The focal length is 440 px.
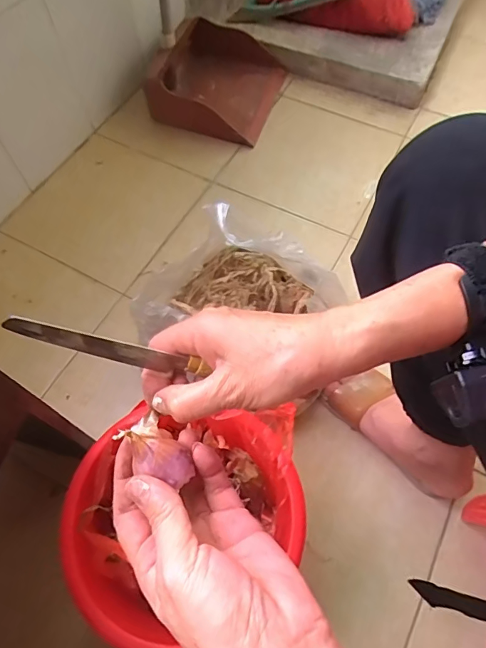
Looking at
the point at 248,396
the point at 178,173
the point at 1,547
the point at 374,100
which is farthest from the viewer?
the point at 374,100

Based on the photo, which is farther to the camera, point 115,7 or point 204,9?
point 204,9

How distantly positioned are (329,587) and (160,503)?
17.48 inches

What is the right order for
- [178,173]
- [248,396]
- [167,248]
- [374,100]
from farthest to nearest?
[374,100] → [178,173] → [167,248] → [248,396]

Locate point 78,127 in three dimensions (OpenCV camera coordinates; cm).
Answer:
(-35.4, -42.3, 95.5)

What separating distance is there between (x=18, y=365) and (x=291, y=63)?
894mm

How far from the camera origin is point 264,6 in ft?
3.608

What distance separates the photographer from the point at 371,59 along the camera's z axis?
100.8 centimetres

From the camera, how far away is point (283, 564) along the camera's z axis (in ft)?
0.766

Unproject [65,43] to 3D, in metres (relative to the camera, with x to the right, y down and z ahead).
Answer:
(-0.327, -0.518, 0.819)

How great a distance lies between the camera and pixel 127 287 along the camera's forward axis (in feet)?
2.583

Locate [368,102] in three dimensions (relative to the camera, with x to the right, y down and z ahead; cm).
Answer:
(28.7, -50.7, 101.4)

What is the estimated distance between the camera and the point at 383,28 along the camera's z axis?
100.2 centimetres

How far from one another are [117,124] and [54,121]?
0.130 m

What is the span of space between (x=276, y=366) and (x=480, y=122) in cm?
23.2

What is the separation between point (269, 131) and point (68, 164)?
17.06 inches

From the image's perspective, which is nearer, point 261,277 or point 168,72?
point 261,277

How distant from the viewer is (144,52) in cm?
99.5

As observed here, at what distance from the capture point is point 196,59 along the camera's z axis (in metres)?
1.042

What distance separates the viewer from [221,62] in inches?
41.71

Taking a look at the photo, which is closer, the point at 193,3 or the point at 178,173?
the point at 178,173

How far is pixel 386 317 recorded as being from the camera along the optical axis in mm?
236

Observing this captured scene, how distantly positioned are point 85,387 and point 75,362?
44mm
